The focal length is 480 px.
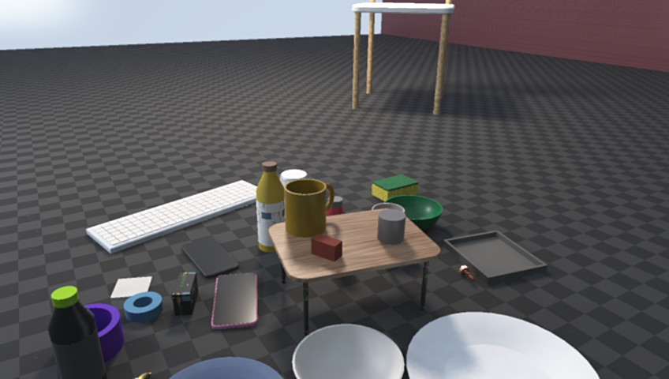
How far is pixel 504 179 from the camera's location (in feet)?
4.785

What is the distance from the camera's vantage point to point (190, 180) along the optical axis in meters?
1.424

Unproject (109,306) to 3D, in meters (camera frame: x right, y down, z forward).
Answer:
(-0.363, 0.189, 0.780)

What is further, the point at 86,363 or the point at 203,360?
the point at 203,360

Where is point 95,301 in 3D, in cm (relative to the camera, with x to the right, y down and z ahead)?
(-43.2, 20.1, 87.3)

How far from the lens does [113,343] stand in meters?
0.736

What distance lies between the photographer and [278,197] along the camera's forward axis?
999mm

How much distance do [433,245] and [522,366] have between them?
0.228 meters

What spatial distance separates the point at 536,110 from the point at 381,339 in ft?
6.239

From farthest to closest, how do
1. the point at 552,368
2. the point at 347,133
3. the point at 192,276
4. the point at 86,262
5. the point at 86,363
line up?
1. the point at 347,133
2. the point at 86,262
3. the point at 192,276
4. the point at 552,368
5. the point at 86,363

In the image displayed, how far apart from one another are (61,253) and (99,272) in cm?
13.1

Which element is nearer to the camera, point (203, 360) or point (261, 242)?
point (203, 360)

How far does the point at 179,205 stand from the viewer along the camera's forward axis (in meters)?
1.217

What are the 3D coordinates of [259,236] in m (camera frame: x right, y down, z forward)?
(-0.162, 0.101, 1.043)

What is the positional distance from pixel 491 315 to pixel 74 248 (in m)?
0.864

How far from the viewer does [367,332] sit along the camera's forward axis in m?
0.742

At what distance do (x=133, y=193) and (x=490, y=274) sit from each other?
3.121 ft

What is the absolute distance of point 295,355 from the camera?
0.685m

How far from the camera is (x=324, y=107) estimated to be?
91.01 inches

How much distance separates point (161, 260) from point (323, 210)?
1.270 feet

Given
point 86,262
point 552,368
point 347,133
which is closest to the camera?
point 552,368

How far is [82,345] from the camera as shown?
642 mm

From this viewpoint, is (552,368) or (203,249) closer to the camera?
(552,368)
